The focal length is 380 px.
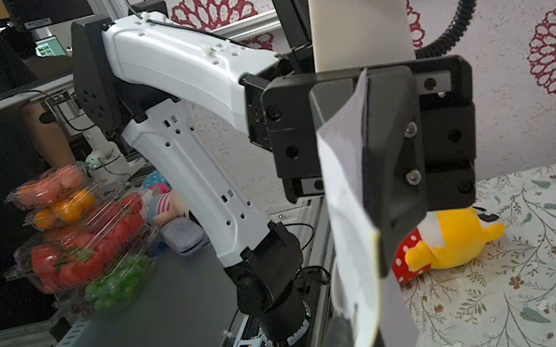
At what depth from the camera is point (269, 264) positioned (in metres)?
0.48

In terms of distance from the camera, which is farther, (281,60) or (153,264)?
(153,264)

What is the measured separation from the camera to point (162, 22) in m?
0.38

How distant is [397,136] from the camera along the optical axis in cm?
12.9

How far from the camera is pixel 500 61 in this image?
601 mm

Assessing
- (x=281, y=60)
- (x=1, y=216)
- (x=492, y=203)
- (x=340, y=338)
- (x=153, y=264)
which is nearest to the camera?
(x=340, y=338)

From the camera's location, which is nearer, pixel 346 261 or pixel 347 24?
pixel 346 261

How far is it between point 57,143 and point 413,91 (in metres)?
1.03

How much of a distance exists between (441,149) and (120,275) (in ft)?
2.41

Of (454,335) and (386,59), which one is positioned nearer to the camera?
(386,59)

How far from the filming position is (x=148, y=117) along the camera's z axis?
435 millimetres

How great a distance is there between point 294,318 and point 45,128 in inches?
30.34

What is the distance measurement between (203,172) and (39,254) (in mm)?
464

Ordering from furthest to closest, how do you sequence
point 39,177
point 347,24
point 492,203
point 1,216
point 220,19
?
point 1,216 → point 39,177 → point 220,19 → point 492,203 → point 347,24

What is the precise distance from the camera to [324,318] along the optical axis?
1.814ft

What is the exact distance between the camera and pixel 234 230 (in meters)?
0.47

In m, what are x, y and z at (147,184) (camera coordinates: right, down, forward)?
(-0.308, 0.018, 1.027)

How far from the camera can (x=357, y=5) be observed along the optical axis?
15.3 centimetres

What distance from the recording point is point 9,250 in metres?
0.97

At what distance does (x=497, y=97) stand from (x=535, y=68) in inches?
3.22

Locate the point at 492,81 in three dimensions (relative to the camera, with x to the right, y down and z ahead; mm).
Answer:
(397, -159, 621)

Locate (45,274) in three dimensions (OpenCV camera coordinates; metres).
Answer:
(-0.385, 0.154, 0.763)

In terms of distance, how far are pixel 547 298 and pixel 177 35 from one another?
0.49m
